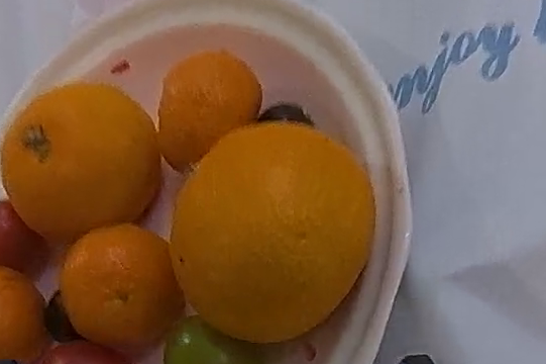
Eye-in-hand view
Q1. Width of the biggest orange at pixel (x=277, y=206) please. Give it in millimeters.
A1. 54 millimeters.

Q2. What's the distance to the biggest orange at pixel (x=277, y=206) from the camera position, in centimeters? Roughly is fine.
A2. 16 centimeters.

